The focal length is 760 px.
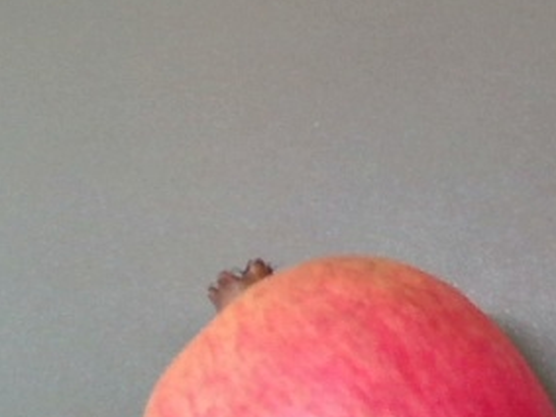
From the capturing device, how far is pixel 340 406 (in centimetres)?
12.4

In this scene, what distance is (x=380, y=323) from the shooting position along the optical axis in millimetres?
134

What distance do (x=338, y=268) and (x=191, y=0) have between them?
13.6 cm

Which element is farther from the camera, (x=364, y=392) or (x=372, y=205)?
(x=372, y=205)

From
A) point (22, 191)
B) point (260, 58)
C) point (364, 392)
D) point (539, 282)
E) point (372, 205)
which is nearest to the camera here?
point (364, 392)

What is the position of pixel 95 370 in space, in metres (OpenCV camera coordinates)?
(-0.050, 0.045, 0.225)

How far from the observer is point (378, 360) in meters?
0.128

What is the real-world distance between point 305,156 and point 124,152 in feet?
0.201

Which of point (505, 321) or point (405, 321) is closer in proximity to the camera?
point (405, 321)

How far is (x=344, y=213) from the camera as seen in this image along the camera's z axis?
0.675ft

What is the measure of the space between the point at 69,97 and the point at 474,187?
0.140 metres

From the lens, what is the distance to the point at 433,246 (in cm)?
19.2

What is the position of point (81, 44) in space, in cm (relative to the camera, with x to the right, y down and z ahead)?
(-6.4, -5.5, 26.8)

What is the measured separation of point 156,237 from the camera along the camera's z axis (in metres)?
0.230

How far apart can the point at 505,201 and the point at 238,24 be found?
10.4 cm

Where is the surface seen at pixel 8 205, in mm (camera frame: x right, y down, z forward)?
(-84, -1, 259)

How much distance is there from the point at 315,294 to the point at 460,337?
2.8 centimetres

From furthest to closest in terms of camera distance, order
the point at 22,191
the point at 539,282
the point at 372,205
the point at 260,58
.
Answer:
the point at 22,191, the point at 260,58, the point at 372,205, the point at 539,282

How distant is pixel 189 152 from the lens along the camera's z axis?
23.4cm

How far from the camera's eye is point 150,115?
24.5 centimetres

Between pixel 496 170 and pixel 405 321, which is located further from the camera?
pixel 496 170

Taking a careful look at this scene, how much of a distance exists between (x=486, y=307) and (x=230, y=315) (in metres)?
0.069

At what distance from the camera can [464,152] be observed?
0.196 m
